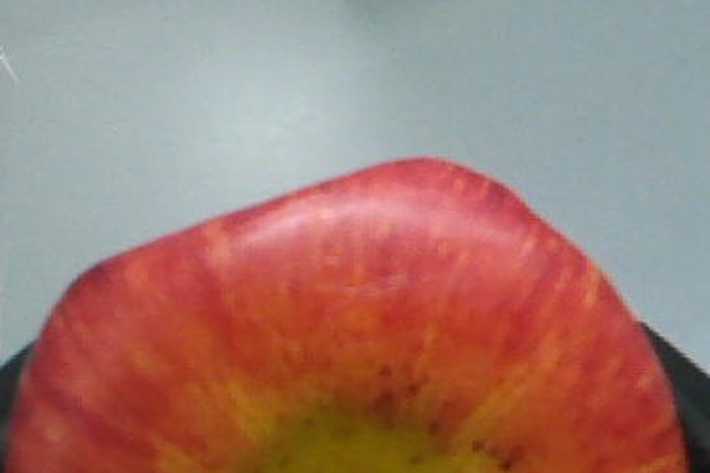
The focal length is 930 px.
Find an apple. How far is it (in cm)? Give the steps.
Pixel: (355, 333)
Edges: (18, 397), (672, 397)
Size in the image = 672 - 18 = 654 px
Physical size: about 6.4 cm
Depth = focal length * physical size / size in the image = 930 * 6.4 / 654 = 9.1 cm
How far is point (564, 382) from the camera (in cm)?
8.9
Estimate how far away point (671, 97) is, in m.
1.385
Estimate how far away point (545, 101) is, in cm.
141.1
